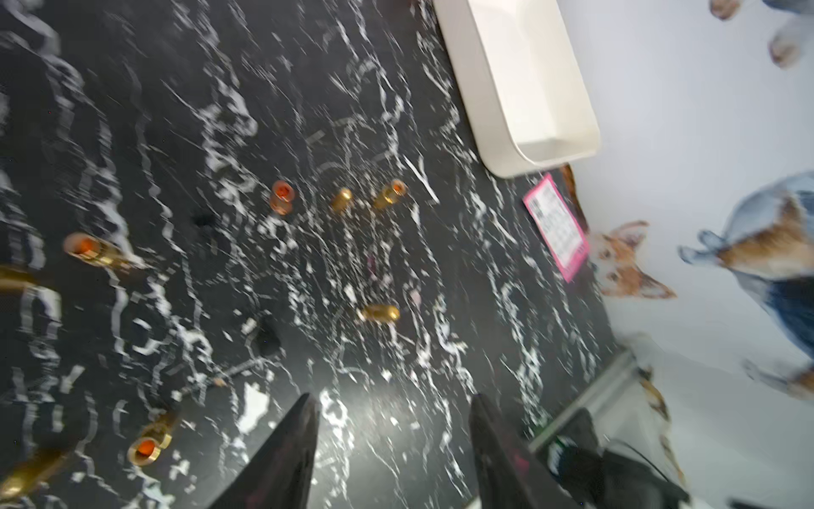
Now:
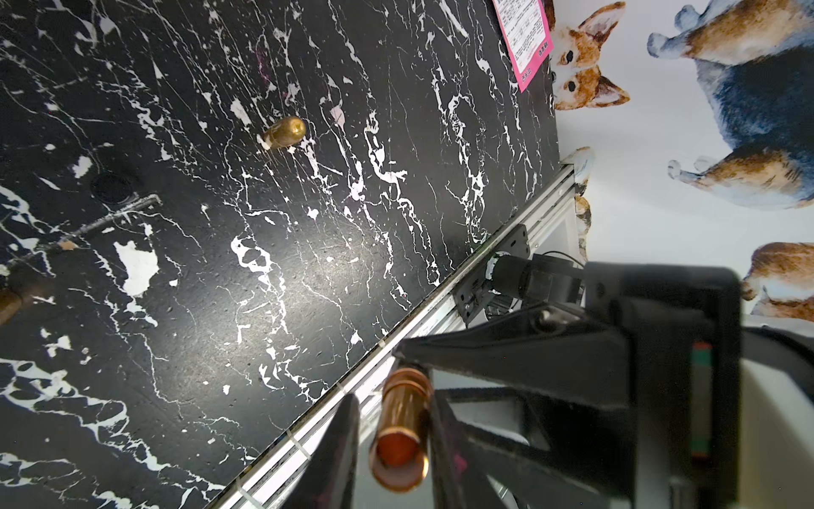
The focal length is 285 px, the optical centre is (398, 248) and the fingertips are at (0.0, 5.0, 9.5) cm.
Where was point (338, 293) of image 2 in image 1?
[397, 460]
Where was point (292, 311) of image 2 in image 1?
[354, 473]
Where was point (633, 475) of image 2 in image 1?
out of view
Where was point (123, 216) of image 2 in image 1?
[258, 363]
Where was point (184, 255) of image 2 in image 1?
[286, 400]
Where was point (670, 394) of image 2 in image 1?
out of view
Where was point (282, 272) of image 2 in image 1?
[353, 428]
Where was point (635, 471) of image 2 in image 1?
out of view
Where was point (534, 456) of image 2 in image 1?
out of view
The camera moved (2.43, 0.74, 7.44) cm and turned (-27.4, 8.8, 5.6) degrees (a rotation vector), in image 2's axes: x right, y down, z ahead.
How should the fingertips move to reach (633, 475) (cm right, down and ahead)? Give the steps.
Same point in image 1: out of view, so can't triangulate
Depth ≈ 7.7 cm
Right of the camera ≈ 6.4 cm
Down from the camera ≈ 5.7 cm
Offset = (right, down, depth) - fingertips = (6.4, 5.7, 7.7) - (0.0, 5.0, 9.5) = (6.4, 0.7, -1.8) cm
Would the fingertips close on that exact spot? no
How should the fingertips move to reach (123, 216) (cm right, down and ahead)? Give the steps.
Same point in image 1: (258, 363)
Lens distortion: small
Corrected for the turn = (258, 363) rotated by (27.4, -8.8, -5.6) degrees = (219, 239)
Disparity in x = 219 - 123 = 96 px
Pixels from centre = 219 - 398 = -179 px
Depth = (focal length * move right - pixels from centre * move ahead) / disparity = (285 * 2.43 - (-179) * 7.44) / 96 = (692.55 - (-1331.76)) / 96 = 2024.31 / 96 = 21.1 cm
Right of the camera ≈ -20.4 cm
Down from the camera ≈ -2.2 cm
Offset = (right, down, depth) - fingertips = (-20.4, -2.2, 21.1) - (0.0, 5.0, 9.5) = (-20.4, -7.2, 11.6) cm
Would the fingertips close on that exact spot? no
